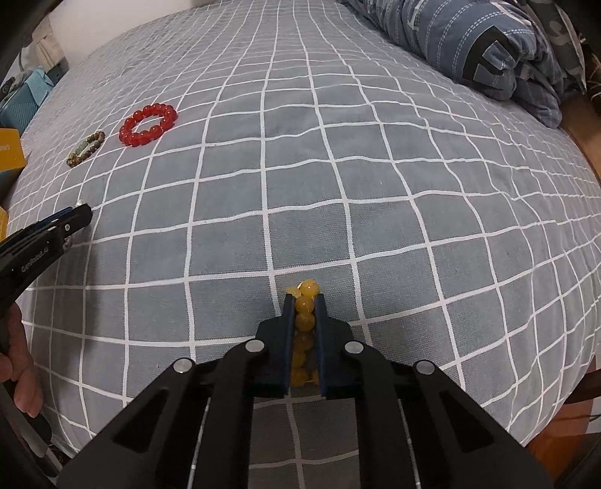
I'm trying to figure out if the point at (452,357) or the point at (170,255) is closer to the camera. Which? Reply in plain English. Of the point at (170,255) and the point at (452,357), the one nearer the lens is the point at (452,357).
the depth at the point at (316,400)? Reply in plain English. The distance from the camera to the point at (316,400) is 96 mm.
distance from camera to the point at (405,324)? Reply in plain English. From the viewpoint of this photo, the point at (405,324) is 110 mm away.
What's the distance from my viewpoint to the point at (384,75)? Reply in plain English. As far as I can tell, the point at (384,75) is 213 mm from the camera.
The point at (157,135) or the point at (208,325), which one's closer? Reply in plain English. Between the point at (208,325) and the point at (157,135), the lens is nearest to the point at (208,325).
